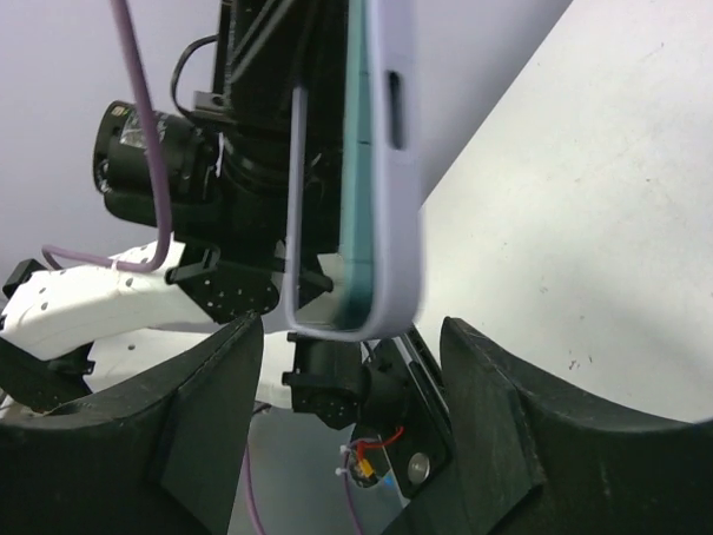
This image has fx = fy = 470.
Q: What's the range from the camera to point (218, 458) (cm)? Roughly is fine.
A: 10
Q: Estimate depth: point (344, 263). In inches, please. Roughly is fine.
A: 4
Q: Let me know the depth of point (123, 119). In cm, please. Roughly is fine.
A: 25
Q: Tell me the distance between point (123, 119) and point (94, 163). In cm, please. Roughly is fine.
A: 3
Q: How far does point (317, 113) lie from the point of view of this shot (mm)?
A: 185
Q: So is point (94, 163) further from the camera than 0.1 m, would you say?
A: Yes
